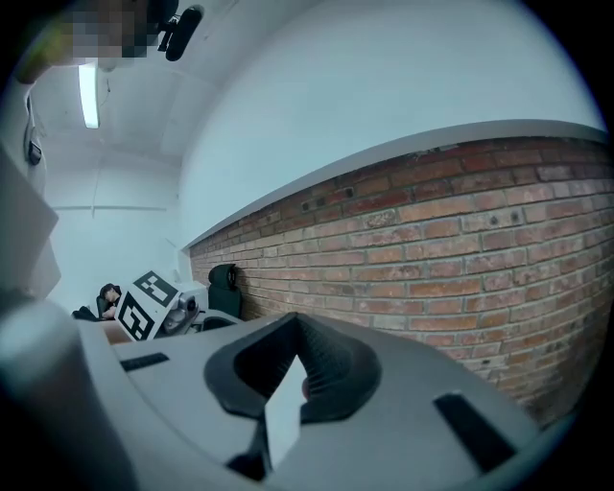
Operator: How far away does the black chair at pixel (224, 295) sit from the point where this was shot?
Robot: 83.7 centimetres.
